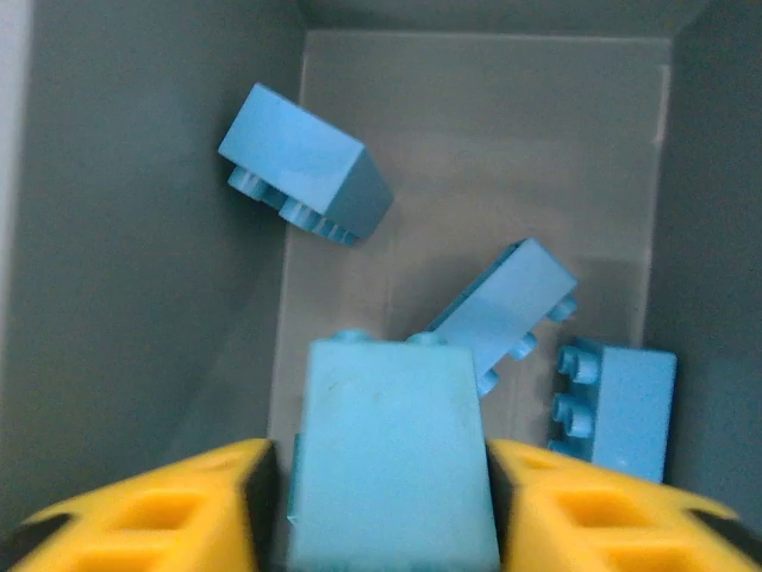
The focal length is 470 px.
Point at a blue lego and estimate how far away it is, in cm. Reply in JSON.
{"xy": [298, 166], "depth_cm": 10.8}
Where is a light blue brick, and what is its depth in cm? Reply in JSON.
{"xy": [525, 288], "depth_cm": 13.2}
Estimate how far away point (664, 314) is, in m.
0.147
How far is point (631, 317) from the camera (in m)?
0.158
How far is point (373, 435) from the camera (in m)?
0.074
